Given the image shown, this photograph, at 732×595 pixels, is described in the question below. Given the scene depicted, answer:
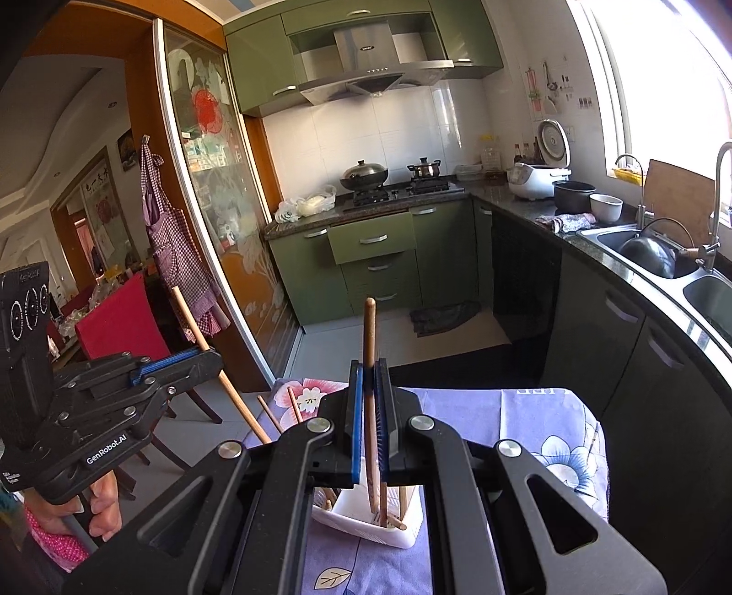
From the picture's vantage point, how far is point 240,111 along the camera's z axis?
139.4cm

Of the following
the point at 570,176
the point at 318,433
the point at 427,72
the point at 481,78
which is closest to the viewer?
the point at 318,433

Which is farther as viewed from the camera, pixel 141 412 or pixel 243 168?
pixel 243 168

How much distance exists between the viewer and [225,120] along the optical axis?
4.118 ft

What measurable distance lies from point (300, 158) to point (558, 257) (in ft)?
6.091

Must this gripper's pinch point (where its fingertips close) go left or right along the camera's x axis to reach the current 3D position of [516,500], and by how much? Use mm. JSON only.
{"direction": "right", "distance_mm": 37}

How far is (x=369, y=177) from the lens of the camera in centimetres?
162.4

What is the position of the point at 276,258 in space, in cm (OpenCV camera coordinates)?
(-55.3, -27.6, 172.4)

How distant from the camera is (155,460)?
3.863ft

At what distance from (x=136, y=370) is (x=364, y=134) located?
2.122 m

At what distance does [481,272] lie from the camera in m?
1.702

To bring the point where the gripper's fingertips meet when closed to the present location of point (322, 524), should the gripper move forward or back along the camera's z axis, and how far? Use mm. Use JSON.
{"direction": "forward", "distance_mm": 173}

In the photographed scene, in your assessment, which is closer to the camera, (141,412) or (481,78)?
(141,412)

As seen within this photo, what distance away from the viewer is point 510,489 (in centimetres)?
5.5

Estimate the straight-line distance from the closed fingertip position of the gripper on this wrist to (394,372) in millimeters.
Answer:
1463

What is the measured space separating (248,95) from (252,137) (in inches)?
12.97

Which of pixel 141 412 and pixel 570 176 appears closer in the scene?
pixel 141 412

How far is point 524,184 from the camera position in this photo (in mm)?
1092

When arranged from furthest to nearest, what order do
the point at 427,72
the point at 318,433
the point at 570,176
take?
the point at 427,72 → the point at 570,176 → the point at 318,433

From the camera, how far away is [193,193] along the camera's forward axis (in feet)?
3.135

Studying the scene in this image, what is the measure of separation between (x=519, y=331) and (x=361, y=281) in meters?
1.002

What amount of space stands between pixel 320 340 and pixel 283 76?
1810 mm

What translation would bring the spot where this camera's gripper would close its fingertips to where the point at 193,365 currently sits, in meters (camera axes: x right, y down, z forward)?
(-0.105, 0.002, 0.018)

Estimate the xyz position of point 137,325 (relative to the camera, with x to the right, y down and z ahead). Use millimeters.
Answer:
(-989, 102, 935)

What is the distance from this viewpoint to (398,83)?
1531 mm

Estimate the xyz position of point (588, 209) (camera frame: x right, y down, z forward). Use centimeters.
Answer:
(88.0, -36.2, 80.0)

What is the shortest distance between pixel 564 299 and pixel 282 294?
1.628 meters
